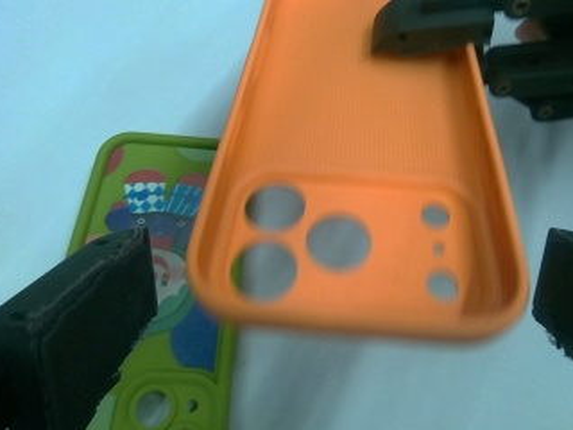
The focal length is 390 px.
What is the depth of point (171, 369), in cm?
15.3
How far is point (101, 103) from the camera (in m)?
0.21
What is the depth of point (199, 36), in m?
0.24
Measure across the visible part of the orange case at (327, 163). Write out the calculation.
Physical span ~ 7.9 cm
Opposite edges: (218, 156), (504, 176)
Apparent span = sqrt((504 - 218)**2 + (176 - 156)**2) = 287 px
